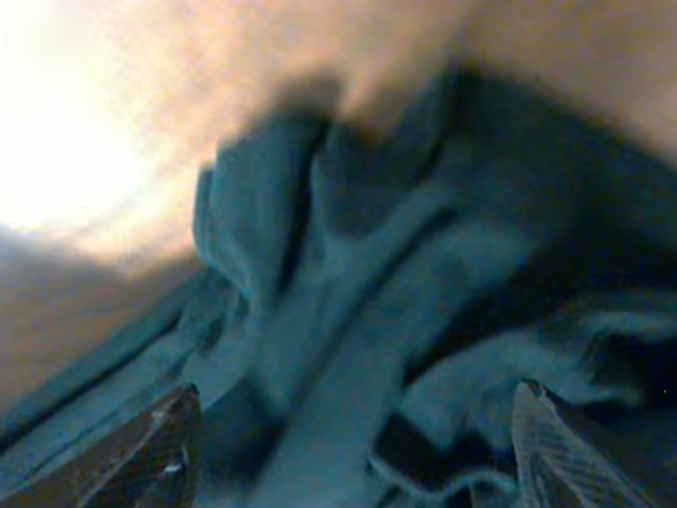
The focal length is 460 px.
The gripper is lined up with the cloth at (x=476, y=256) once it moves 42 mm to the right and 4 mm up.
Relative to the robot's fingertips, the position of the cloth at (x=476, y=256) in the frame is higher.
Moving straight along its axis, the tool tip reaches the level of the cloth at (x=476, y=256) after 73 mm.
